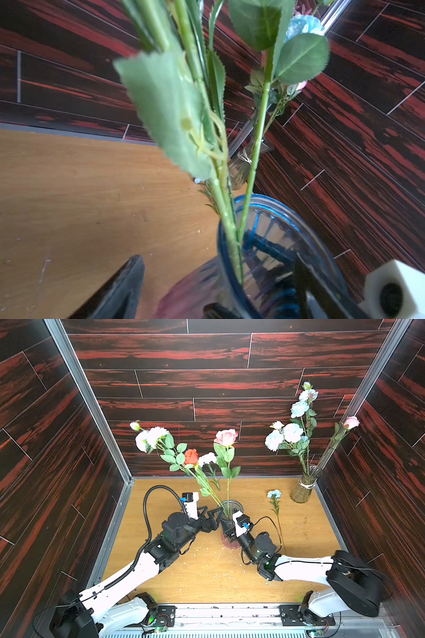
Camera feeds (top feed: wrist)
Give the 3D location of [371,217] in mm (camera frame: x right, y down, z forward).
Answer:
(487, 165, 538)

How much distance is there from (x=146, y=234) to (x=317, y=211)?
0.579 m

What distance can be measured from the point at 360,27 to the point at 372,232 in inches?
24.30

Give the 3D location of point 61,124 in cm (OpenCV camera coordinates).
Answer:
(-36.9, -7.8, 44.1)

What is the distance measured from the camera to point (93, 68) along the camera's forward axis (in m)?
0.397

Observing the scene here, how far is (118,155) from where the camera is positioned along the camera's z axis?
493mm

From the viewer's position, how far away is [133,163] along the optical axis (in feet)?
1.657

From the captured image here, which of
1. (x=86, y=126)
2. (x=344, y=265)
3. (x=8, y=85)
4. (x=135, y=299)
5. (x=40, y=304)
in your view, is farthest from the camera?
(x=344, y=265)

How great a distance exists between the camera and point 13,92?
356mm

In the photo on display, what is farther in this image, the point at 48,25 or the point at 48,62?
the point at 48,62

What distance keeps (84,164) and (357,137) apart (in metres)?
0.788

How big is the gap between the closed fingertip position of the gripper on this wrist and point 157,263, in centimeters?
32.4

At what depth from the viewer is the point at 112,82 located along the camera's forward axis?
43.4 cm

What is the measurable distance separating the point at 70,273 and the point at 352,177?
748 millimetres

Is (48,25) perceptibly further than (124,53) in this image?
No

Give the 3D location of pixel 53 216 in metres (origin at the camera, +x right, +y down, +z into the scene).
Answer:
(-0.282, 0.095, 0.319)

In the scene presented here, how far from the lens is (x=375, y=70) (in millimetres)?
552

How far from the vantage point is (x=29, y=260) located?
26.5 centimetres

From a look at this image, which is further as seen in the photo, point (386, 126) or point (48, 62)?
point (386, 126)

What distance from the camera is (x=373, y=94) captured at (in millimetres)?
551

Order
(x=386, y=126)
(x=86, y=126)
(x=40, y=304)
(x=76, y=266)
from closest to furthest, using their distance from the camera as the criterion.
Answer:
1. (x=40, y=304)
2. (x=76, y=266)
3. (x=86, y=126)
4. (x=386, y=126)

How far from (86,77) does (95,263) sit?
1.176 feet

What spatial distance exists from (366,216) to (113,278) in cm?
71.2

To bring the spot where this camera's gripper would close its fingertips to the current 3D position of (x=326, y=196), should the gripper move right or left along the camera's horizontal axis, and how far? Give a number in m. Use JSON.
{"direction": "right", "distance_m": 0.399}

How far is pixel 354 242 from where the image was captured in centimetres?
56.3

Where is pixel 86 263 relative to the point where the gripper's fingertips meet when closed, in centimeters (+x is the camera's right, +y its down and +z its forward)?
(-21.3, 11.2, 20.4)

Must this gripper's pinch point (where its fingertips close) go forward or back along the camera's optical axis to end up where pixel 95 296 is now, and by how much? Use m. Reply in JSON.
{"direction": "back", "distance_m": 0.030}
